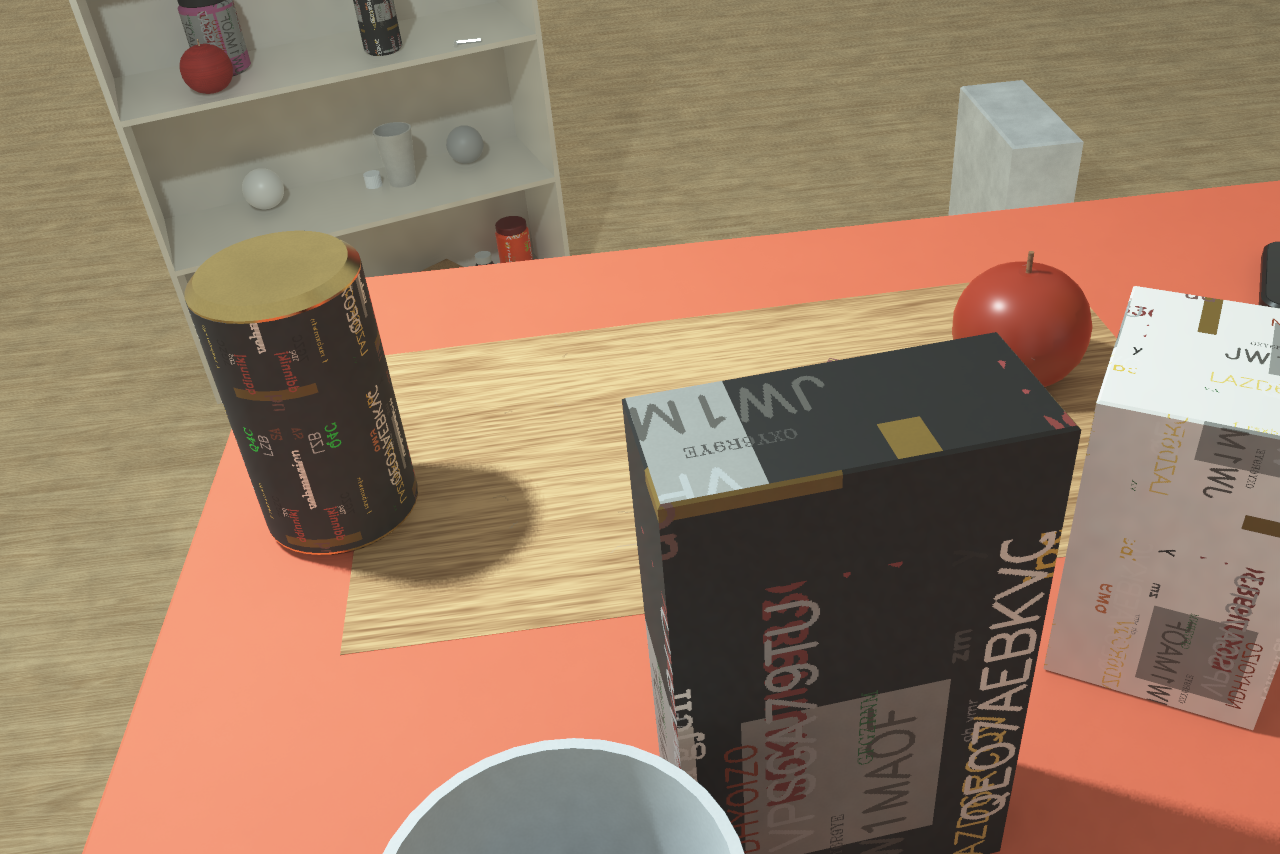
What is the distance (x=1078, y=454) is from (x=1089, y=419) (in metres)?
0.027

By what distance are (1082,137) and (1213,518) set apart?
99.49 inches

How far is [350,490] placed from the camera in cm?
46.0

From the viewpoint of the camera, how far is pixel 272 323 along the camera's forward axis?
409mm

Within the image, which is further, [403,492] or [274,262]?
[403,492]

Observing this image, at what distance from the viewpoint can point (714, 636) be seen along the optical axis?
0.878 feet

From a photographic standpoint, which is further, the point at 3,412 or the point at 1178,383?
the point at 3,412

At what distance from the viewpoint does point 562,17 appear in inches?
143.15

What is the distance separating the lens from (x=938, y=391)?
0.266 meters

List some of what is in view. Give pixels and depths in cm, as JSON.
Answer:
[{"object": "can", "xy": [306, 388], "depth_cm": 42.8}]

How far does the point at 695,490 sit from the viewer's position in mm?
244

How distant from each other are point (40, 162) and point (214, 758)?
3.061 metres

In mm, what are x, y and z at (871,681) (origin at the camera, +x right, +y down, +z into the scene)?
(59, 64, 289)

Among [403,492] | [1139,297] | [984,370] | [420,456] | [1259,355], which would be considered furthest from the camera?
[420,456]

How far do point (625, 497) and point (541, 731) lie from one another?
0.415 feet

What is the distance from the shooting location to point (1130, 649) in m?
0.380

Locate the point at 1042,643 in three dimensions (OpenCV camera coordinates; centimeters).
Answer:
(14.6, 7.8, 41.4)

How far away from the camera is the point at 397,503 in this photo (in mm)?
482
